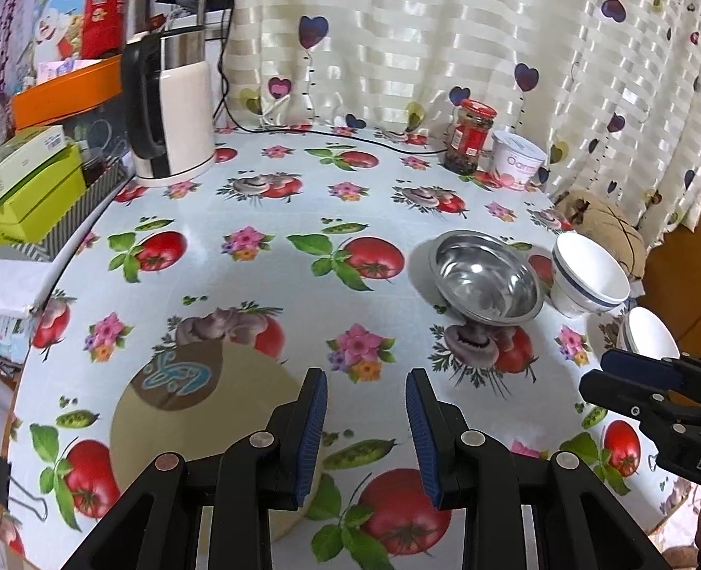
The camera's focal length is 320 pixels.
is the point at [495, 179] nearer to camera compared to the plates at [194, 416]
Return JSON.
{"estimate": false}
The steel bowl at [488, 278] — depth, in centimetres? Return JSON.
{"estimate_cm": 33.8}
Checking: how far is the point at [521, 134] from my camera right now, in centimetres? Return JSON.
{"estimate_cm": 58.3}
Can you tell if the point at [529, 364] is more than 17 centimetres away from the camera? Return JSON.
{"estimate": true}
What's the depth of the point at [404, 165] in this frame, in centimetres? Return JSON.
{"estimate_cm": 52.1}
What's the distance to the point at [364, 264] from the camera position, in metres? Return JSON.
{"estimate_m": 0.336}
